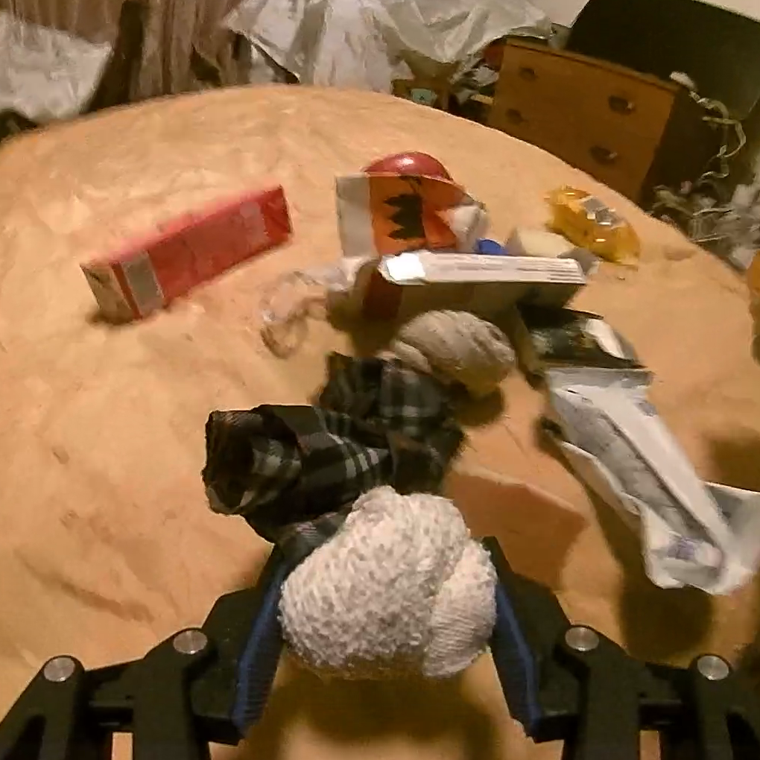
What distance separates the grey balled sock at pixel x=457, y=346 from the camera?
Options: 19 centimetres | 39 centimetres | 80 centimetres | 163 centimetres

19 centimetres

For the dark plaid cloth and the red box, which is farther from the camera?
Options: the red box | the dark plaid cloth

the red box

check: width of the white knitted balled sock at pixel x=390, y=600 < 2.9 centimetres?
Options: No | Yes

No

how far away is the white carton from the camera in this shot
Options: 4 centimetres | 21 centimetres | 45 centimetres | 9 centimetres

21 centimetres

